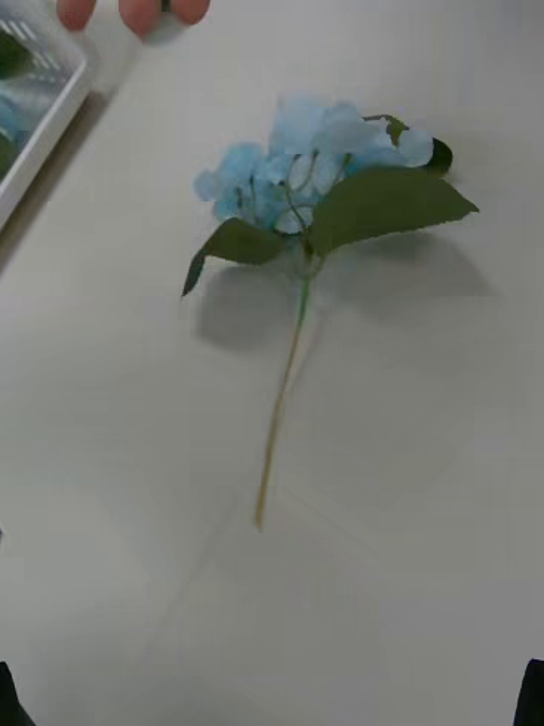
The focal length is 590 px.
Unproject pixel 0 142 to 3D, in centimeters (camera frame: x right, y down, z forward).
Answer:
(-31.2, -25.4, 67.0)

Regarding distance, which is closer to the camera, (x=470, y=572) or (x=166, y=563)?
(x=470, y=572)

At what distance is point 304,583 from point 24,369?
35.3 centimetres

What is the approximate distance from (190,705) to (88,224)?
1.485ft

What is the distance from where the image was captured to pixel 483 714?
0.288m

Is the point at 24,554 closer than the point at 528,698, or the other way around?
the point at 528,698

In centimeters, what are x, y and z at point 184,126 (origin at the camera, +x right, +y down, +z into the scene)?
(-8.6, -23.3, 58.2)

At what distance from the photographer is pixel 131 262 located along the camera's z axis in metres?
0.541

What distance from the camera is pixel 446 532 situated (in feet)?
1.083

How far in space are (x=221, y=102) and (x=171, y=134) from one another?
2.32 inches

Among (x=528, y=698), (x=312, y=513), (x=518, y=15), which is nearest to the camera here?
(x=528, y=698)

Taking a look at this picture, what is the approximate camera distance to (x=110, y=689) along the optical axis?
386mm

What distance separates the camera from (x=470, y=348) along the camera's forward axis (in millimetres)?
365

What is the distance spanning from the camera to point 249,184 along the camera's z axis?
1.339ft

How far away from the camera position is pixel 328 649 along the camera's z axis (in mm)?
334

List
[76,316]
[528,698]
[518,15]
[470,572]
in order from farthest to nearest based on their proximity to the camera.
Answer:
[76,316]
[518,15]
[470,572]
[528,698]

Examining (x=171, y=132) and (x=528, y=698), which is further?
(x=171, y=132)

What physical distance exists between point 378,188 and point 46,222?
42.0 cm

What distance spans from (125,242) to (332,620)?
387 mm

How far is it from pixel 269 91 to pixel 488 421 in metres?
0.369

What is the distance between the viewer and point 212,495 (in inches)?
16.08

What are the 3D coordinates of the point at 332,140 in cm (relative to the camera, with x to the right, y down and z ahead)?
(3.7, -13.7, 36.6)

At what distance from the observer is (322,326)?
1.380 feet
